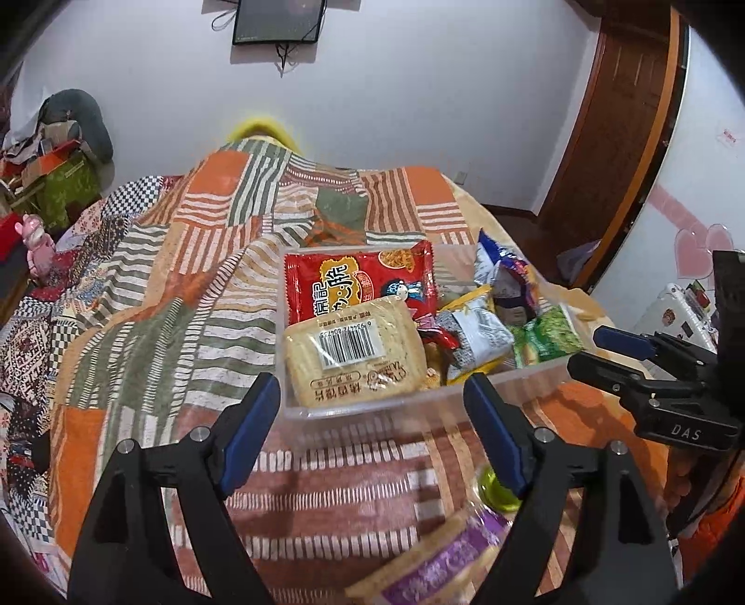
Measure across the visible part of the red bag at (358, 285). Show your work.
Actual size ~ 10.8 cm
Opposite edges: (287, 293), (433, 278)
Apparent size = sqrt((433 - 287)**2 + (293 - 278)**2) = 147 px
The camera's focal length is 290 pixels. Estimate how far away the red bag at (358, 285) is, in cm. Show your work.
Depth = focal length * actual size / apparent size = 290 * 10.8 / 147 = 21.3 cm
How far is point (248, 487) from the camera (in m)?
0.161
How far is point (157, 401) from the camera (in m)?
0.183
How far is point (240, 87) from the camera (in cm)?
98.3
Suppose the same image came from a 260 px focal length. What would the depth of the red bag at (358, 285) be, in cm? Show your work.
Depth = focal length * actual size / apparent size = 260 * 10.8 / 147 = 19.1 cm
